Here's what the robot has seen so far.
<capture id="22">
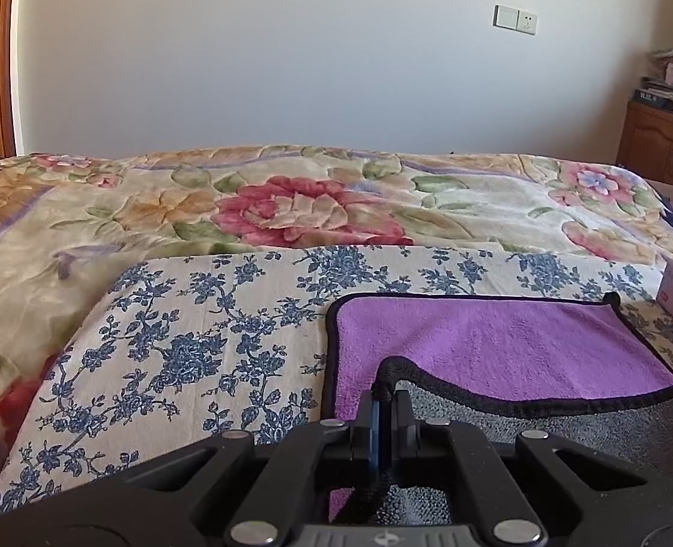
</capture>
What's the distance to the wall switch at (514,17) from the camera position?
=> Its depth is about 135.0 centimeters.
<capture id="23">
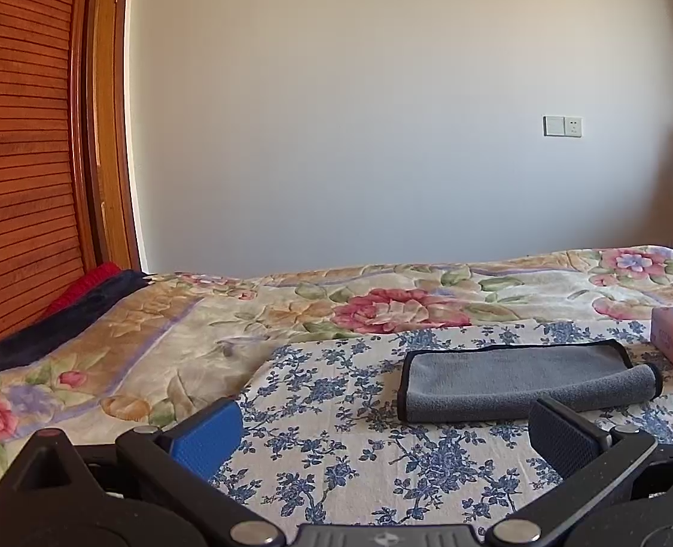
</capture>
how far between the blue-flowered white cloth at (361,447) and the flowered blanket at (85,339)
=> Around 55.1 centimeters.
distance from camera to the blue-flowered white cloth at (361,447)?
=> Its depth is about 40.4 centimeters.
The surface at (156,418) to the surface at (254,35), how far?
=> Roughly 169.8 centimeters in a straight line.
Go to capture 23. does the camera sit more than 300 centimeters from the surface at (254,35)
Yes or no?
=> no
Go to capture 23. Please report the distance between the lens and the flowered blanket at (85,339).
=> Maybe 69.1 centimeters.
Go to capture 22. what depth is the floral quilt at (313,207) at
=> Looks like 63.8 centimeters.
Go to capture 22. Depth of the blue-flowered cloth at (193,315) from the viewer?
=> I'd estimate 35.6 centimeters.
